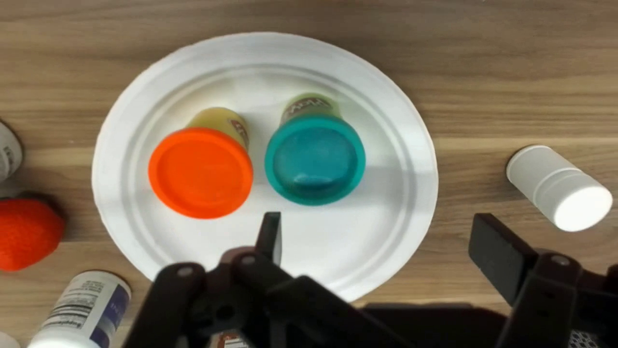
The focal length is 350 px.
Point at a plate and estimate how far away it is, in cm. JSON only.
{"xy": [353, 238], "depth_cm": 27.5}
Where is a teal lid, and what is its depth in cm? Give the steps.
Position in the image: (314, 161)
Edge pixels: (265, 159), (365, 159)
Apparent span = 365 - 265 = 100 px
Physical span ≈ 5.0 cm
Depth = focal length * physical span / apparent span = 350 * 5.0 / 100 = 17.5 cm
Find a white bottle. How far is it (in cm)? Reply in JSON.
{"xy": [80, 325], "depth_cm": 23.9}
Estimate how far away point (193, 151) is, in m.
0.172
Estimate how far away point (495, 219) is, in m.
0.146
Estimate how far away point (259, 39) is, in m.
0.184
